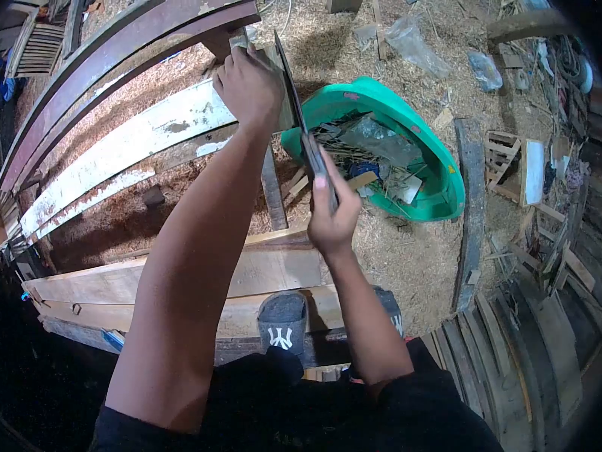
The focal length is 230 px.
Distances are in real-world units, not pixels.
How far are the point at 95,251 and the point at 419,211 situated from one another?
1.74 m

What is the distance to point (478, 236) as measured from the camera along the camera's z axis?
949 millimetres

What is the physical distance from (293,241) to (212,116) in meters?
0.27

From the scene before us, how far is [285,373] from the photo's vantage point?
433 mm

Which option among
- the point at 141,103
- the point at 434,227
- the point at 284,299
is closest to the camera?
the point at 284,299

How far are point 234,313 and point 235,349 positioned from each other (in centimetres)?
11.5

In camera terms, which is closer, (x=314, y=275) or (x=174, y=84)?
(x=314, y=275)

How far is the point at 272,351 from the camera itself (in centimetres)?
43.6

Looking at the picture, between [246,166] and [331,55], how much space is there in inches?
30.83

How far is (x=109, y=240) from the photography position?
2.988ft

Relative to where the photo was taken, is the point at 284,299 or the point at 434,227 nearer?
the point at 284,299

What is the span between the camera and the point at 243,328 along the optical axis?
535mm

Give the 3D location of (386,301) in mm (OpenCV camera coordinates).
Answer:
(206, 175, 501)

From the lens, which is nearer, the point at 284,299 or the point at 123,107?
the point at 284,299

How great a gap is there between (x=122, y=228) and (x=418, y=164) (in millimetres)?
1342

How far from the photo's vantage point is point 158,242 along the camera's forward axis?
0.16m

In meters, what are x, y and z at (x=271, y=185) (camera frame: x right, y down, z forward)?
(-0.055, -0.076, 0.428)

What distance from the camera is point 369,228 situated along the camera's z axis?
3.314ft

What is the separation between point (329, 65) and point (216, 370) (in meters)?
1.07

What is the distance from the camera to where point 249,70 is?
25.7 centimetres

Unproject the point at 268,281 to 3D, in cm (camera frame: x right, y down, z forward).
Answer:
(-6.8, 11.5, 46.9)

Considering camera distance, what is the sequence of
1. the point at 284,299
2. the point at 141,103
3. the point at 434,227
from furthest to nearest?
the point at 434,227 → the point at 141,103 → the point at 284,299

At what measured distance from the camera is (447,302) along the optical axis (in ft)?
3.81
